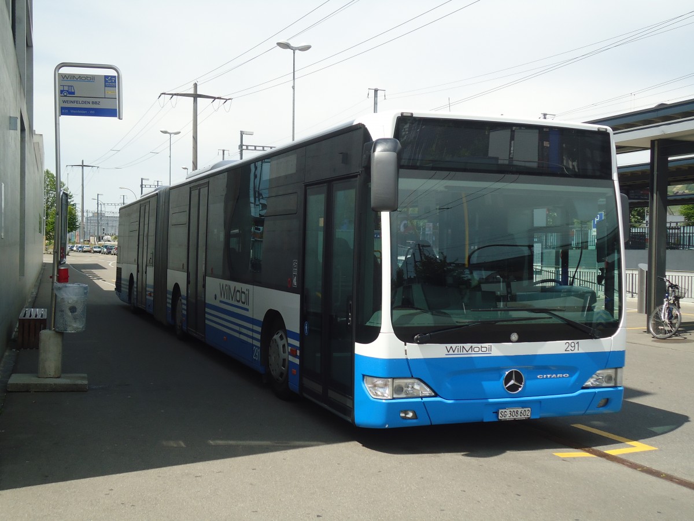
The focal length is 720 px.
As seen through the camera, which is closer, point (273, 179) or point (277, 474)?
point (277, 474)

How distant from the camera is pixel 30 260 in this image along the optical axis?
27.0 m

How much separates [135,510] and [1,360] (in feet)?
23.8

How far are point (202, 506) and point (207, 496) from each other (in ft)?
0.72

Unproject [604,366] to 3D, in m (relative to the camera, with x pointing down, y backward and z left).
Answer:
(0.98, -6.67, -2.37)

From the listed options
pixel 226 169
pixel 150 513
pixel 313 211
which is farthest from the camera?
pixel 226 169

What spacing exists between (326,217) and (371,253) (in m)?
1.13

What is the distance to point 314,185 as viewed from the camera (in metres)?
7.52

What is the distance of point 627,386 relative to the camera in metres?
9.73

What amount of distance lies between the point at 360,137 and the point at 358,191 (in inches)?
19.7

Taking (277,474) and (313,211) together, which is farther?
(313,211)

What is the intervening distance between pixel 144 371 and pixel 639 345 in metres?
9.47

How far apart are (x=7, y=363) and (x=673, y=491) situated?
933 centimetres

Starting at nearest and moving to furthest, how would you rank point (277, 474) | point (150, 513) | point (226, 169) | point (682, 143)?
point (150, 513), point (277, 474), point (226, 169), point (682, 143)

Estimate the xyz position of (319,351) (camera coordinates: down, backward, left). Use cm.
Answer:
(90, -720, 27)

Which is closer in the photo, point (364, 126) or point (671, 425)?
point (364, 126)

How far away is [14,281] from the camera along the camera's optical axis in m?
14.5

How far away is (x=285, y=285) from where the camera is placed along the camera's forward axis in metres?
8.17

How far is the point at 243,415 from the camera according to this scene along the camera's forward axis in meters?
7.85

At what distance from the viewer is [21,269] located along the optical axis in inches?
705

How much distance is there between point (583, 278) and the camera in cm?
655

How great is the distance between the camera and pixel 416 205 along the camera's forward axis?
6.13 metres

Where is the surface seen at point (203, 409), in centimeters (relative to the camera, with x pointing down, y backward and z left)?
(167, -812, 160)
